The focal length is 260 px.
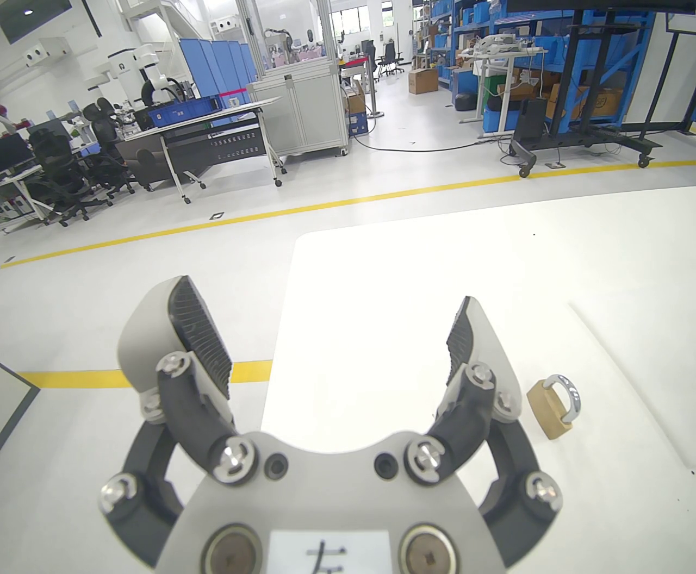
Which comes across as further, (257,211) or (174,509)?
(257,211)

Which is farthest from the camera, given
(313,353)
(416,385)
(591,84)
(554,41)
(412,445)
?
(554,41)

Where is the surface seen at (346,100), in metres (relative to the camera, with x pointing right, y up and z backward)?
(0.094, 2.151, -2.924)

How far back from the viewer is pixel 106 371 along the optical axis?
4.025 feet

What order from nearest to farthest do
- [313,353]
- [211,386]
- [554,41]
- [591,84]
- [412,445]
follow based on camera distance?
[412,445] < [211,386] < [313,353] < [591,84] < [554,41]

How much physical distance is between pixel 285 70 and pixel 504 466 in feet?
10.24

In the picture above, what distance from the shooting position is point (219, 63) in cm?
350.1

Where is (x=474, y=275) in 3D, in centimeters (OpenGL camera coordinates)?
(20.0, 1.7, -37.7)

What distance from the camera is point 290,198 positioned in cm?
229.5

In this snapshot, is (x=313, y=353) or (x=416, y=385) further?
(x=313, y=353)

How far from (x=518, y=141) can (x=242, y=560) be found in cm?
278.4

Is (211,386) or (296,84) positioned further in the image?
(296,84)

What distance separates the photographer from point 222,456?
59mm

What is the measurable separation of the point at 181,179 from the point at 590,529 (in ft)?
12.39

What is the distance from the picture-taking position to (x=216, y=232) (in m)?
2.03

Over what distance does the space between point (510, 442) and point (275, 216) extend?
2.15m

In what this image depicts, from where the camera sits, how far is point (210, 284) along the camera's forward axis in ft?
5.25

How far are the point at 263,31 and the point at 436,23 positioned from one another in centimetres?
454.3

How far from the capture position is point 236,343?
49.04 inches

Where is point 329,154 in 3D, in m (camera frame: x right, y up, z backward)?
(-0.092, 1.511, -2.936)

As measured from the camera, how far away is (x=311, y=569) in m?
0.04

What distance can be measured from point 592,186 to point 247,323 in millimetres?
2509

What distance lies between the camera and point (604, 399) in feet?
0.78
